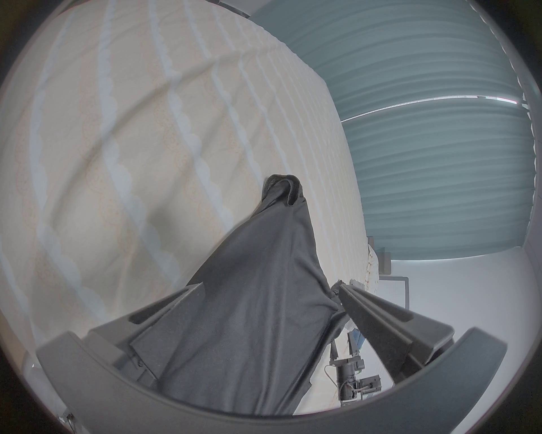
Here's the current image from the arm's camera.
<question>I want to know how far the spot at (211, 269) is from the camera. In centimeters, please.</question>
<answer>around 12.7 centimeters</answer>
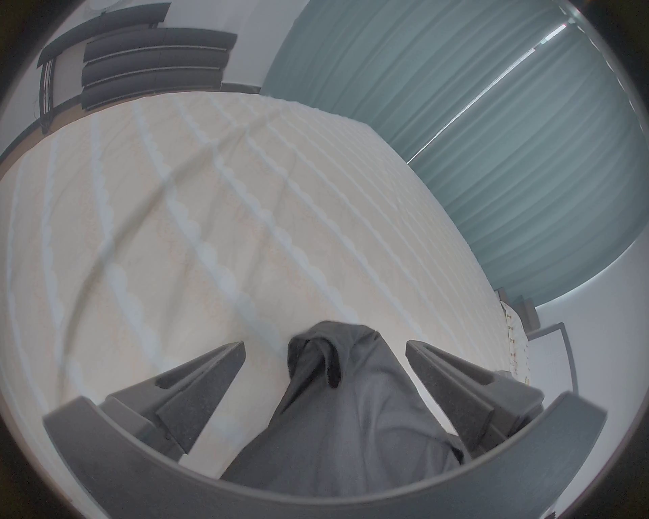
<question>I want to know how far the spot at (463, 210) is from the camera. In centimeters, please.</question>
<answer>around 102.9 centimeters</answer>
